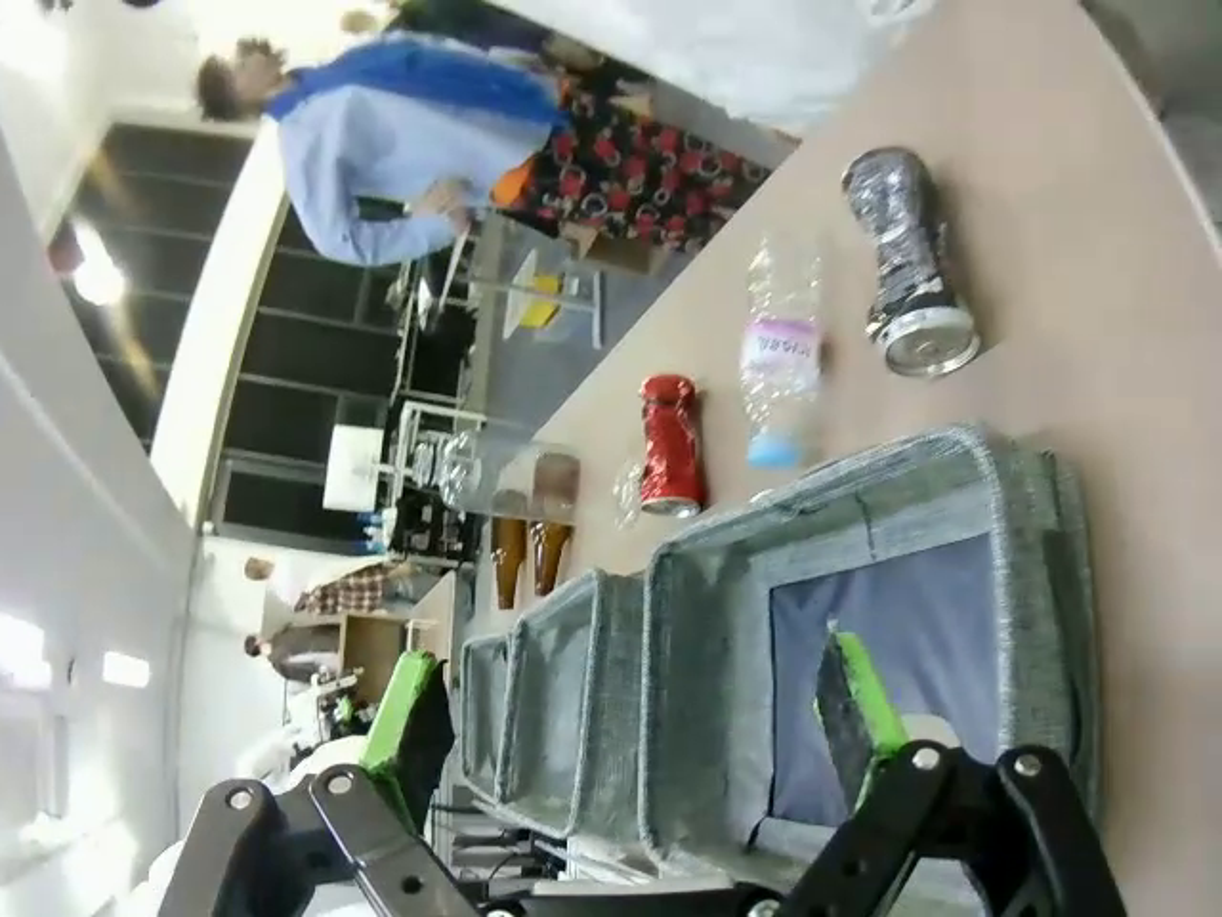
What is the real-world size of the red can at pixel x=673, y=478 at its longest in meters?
about 0.122m

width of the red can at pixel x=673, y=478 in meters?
about 0.047m

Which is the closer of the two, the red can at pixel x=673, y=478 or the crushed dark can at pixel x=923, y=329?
the crushed dark can

